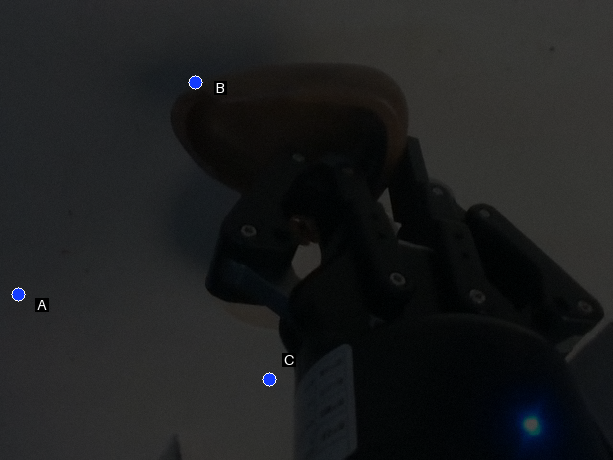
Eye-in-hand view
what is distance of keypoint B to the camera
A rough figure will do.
Approximately 30 centimetres.
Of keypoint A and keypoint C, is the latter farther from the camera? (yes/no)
yes
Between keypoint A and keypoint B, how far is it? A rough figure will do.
My estimate is 19 centimetres.
